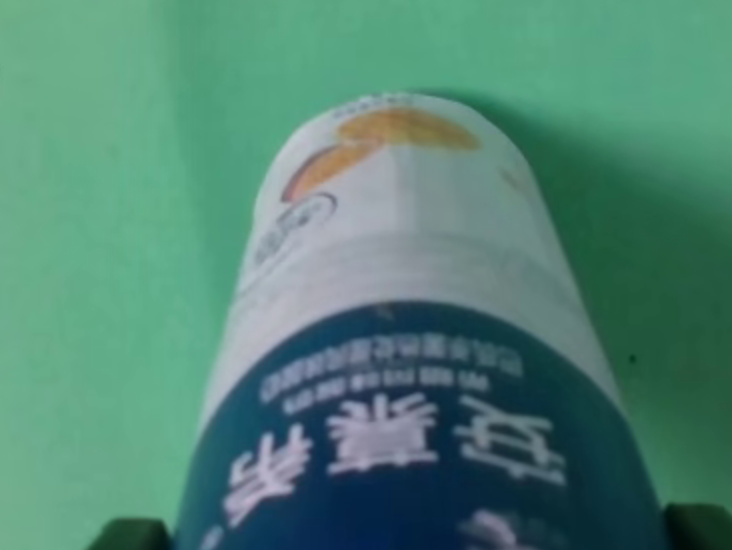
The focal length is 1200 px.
Estimate the distance that separates the spot at pixel (x=705, y=329) and the bottle near (x=397, y=445).
Around 12.8cm
Estimate the distance that separates the spot at pixel (x=71, y=391) and the spot at pixel (x=639, y=69).
Around 11.6cm
Estimate the distance that separates the spot at pixel (x=667, y=145) and the spot at pixel (x=415, y=91).
Around 4.3cm
Estimate the distance that separates the spot at pixel (x=615, y=1) and the spot at pixel (x=553, y=53).
Around 1.2cm
is the camera less than 50cm away from the spot at pixel (x=639, y=69)
Answer yes or no.
Yes
